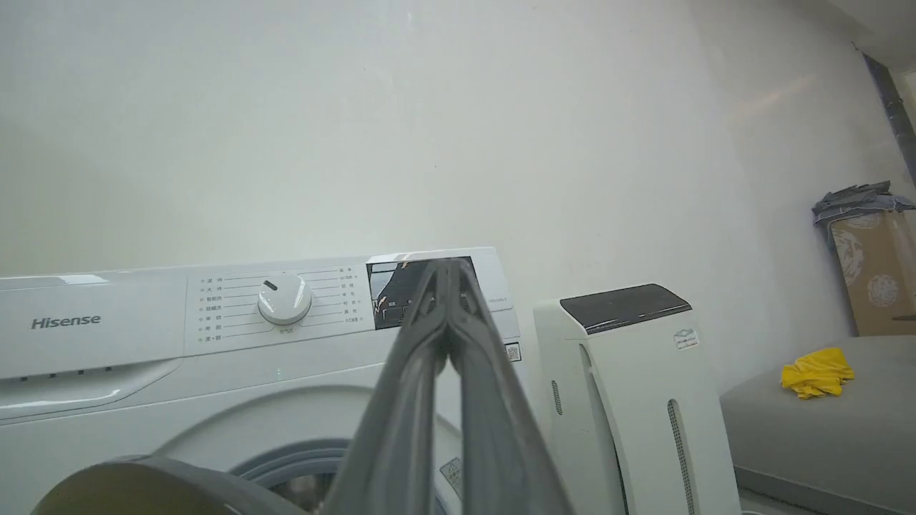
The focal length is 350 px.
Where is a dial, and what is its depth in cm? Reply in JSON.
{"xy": [284, 299], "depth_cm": 40.4}
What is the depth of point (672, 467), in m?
0.68
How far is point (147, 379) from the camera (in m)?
0.34
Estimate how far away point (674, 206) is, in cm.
129.1
